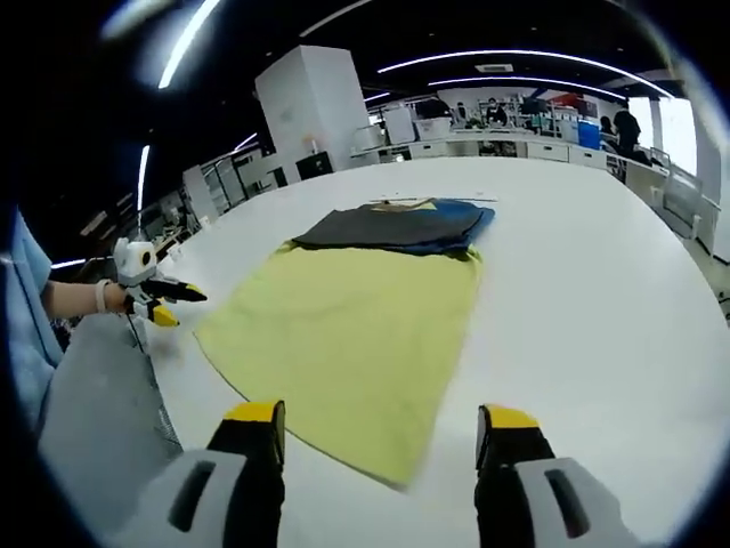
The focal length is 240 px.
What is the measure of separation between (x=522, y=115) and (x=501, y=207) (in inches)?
195.26

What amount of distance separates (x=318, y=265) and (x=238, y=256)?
0.308m

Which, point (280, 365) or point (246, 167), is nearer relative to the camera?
point (280, 365)

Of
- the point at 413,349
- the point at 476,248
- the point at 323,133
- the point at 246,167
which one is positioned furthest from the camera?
the point at 246,167

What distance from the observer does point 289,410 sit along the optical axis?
0.543 ft

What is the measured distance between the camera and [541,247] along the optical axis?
255mm

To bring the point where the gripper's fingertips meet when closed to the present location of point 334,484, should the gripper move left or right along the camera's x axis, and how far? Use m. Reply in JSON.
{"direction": "left", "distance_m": 0.039}

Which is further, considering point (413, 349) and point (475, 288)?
point (475, 288)

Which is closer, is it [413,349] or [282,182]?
[413,349]

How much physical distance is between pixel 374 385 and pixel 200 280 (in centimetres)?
53.8

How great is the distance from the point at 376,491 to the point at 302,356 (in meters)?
0.136

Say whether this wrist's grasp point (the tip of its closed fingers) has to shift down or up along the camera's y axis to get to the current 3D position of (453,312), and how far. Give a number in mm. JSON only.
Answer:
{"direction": "up", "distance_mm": 36}

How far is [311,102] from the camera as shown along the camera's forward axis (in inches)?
79.58

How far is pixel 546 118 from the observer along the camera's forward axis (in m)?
2.679

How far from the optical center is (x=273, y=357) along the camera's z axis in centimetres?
21.6

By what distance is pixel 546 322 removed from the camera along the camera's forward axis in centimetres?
17.0

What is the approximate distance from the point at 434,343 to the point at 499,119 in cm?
497.8

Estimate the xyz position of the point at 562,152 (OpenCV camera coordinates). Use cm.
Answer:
(155.3, -116.6, 131.2)

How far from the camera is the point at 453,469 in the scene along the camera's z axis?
0.352ft

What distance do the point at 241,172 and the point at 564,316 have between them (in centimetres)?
626.8

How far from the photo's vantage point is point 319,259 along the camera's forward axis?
35.7 cm

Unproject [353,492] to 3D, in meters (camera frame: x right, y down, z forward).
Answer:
(-0.015, 0.123, 0.108)

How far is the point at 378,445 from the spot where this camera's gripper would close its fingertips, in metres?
0.045

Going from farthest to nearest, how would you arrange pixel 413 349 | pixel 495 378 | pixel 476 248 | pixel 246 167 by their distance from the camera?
pixel 246 167
pixel 476 248
pixel 413 349
pixel 495 378

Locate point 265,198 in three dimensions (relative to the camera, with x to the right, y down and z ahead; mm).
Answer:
(-689, -570, 1276)

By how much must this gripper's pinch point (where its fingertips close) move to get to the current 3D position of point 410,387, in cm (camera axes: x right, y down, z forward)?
(1.1, 1.3, 3.2)

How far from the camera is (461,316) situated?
0.201 meters
